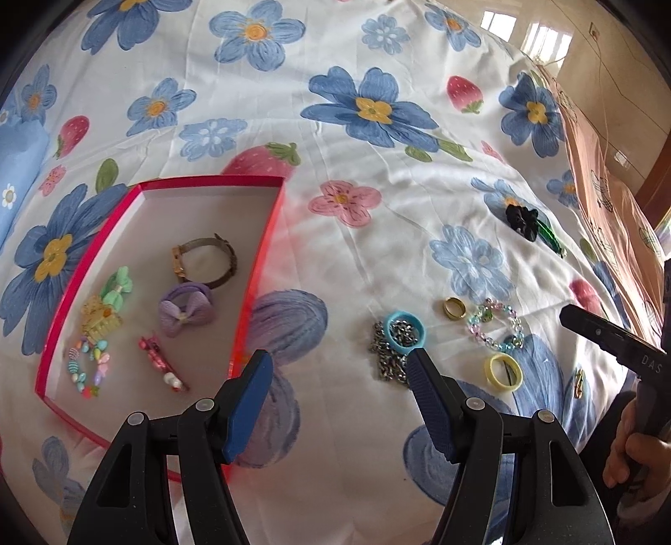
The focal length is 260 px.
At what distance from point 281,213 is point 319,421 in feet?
0.682

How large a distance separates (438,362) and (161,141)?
1.582 feet

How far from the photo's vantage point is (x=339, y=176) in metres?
0.307

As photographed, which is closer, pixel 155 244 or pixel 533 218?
pixel 155 244

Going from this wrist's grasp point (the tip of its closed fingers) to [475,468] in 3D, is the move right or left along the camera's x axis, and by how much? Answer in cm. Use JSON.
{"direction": "right", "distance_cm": 3.4}

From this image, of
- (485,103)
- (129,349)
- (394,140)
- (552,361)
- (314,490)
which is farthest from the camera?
(485,103)

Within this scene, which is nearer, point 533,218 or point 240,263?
point 240,263

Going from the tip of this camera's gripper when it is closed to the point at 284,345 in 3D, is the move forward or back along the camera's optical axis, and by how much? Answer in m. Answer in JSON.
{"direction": "forward", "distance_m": 0.050}

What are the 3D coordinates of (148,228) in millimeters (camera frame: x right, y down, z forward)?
(-223, -68, 234)

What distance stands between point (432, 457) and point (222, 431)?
0.138 metres

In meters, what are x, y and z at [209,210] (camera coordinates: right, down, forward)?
(-0.147, -0.086, 0.254)

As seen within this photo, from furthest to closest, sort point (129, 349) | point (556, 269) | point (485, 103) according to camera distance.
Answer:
point (485, 103) → point (556, 269) → point (129, 349)

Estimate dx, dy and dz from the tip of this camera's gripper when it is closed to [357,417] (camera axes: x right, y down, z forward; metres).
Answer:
(0.011, 0.051, 0.024)

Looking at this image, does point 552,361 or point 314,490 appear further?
point 552,361

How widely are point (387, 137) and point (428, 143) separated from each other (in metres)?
0.086

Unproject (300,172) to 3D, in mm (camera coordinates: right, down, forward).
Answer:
(-51, -147, 304)

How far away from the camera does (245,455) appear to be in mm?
131

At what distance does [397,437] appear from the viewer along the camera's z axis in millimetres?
146

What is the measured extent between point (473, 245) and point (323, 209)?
7.15 inches

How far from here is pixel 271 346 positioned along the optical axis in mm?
179

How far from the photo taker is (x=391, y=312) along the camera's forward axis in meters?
0.209

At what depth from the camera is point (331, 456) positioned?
0.135 meters

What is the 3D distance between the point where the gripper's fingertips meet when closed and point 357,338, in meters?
0.062

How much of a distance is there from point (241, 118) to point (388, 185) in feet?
0.930

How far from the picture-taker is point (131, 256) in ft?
0.692

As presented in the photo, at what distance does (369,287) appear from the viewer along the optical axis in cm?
22.2

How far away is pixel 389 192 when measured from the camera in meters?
0.302
